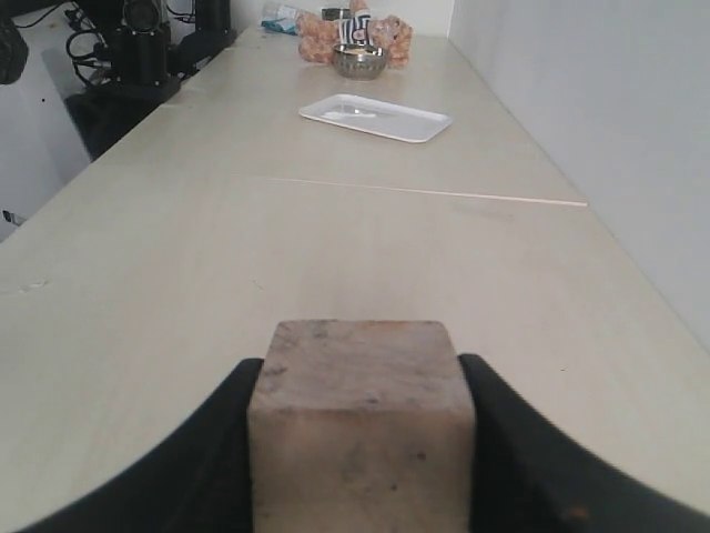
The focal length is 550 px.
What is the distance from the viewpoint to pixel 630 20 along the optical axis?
675mm

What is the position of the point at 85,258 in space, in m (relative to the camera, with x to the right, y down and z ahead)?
(-0.272, 0.014, 0.560)

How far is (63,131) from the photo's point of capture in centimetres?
127.5

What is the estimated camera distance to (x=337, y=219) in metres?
0.68

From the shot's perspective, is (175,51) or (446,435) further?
(175,51)

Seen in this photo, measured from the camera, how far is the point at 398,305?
53.6 cm

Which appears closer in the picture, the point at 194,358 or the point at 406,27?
the point at 194,358

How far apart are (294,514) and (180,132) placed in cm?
90.6

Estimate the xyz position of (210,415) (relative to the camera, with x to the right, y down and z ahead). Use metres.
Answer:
(-0.023, 0.028, 0.090)

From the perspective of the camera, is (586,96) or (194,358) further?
(586,96)

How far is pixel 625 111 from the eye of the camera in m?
0.68

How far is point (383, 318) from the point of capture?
51.7cm

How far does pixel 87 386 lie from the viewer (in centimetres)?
41.2

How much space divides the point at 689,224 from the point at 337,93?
2.629ft

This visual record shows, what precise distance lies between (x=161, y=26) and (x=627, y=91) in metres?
0.83

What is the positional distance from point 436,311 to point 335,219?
206 mm

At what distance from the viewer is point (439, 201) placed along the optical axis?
754 millimetres

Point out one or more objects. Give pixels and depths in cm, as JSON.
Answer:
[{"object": "metal bowl", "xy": [362, 61], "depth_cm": 131.0}, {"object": "white tray", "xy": [375, 117], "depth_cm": 105.9}]
